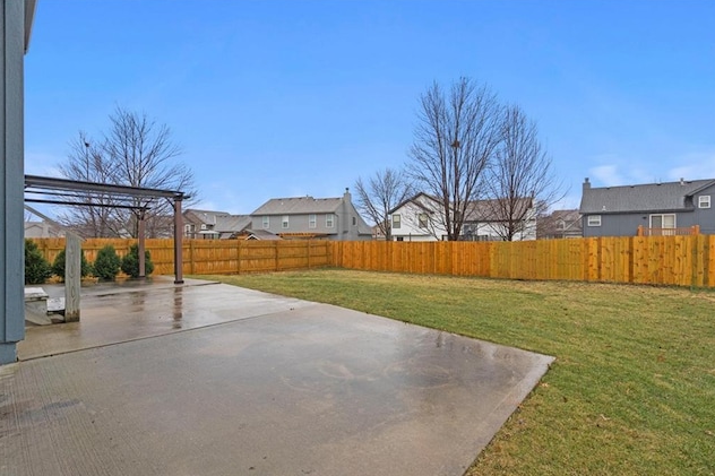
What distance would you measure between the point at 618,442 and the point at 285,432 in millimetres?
2242

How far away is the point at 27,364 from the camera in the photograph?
3.57 metres

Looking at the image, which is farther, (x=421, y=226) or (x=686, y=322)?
(x=421, y=226)

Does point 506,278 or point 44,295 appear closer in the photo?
point 44,295

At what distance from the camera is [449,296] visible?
29.4 ft

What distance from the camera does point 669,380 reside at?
11.8 feet

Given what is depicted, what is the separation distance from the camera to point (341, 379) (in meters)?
3.44

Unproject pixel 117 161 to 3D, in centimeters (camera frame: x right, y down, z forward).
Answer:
(-1225, -393, 1848)

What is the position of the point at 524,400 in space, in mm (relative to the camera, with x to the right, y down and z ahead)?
(1420, 1384, 3086)

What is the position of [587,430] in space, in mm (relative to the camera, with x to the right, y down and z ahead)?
(1652, 1379, 2604)

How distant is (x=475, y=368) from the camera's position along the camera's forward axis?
12.7 ft

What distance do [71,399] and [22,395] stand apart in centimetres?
46

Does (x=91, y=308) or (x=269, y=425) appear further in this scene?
(x=91, y=308)

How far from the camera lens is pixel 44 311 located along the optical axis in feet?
16.9

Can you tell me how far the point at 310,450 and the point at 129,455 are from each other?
1.05 metres

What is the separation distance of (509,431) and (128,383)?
10.3 ft

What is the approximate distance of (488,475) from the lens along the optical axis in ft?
6.75

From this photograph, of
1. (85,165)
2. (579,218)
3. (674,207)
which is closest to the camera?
(85,165)

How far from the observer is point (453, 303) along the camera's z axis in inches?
310

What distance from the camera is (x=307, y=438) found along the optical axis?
7.83ft

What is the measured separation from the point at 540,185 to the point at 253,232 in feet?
86.0

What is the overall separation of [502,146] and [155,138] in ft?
56.5

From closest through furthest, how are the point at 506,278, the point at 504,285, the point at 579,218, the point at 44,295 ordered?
the point at 44,295, the point at 504,285, the point at 506,278, the point at 579,218
